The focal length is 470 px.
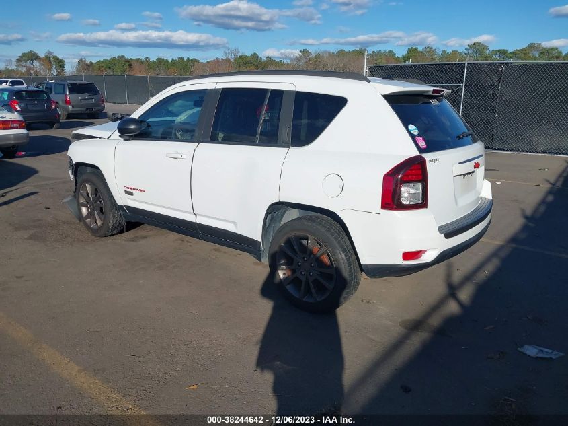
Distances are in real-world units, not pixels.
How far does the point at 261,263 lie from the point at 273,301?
0.95m

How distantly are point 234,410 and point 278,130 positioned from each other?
7.62ft

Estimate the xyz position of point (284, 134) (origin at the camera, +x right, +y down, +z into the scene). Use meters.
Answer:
(0.00, -0.68, 4.09)

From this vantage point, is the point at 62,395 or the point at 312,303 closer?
the point at 62,395

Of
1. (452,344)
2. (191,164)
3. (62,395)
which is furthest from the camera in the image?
(191,164)

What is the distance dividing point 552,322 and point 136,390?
3.37 meters

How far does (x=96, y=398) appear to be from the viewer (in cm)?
300

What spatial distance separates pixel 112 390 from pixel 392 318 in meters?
2.30

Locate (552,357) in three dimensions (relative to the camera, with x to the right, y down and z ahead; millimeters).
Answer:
(1976, 1065, 3469)

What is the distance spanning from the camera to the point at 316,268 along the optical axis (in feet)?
13.1

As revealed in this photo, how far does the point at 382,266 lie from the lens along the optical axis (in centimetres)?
369

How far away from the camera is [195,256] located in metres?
5.44

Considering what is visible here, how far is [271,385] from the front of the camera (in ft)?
10.3

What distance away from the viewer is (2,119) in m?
10.8

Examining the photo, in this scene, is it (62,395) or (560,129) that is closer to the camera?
(62,395)

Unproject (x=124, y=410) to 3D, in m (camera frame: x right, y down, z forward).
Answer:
(-0.98, 1.21, 2.89)

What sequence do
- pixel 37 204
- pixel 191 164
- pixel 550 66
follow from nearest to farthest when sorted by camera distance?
1. pixel 191 164
2. pixel 37 204
3. pixel 550 66

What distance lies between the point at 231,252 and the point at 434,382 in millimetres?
3014

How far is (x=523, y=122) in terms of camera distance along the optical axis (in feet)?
40.4

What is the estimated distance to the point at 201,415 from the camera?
9.36ft

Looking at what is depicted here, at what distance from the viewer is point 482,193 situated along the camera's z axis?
454 cm

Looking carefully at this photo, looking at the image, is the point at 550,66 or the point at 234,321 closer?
the point at 234,321

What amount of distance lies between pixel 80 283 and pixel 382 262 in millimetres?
2971
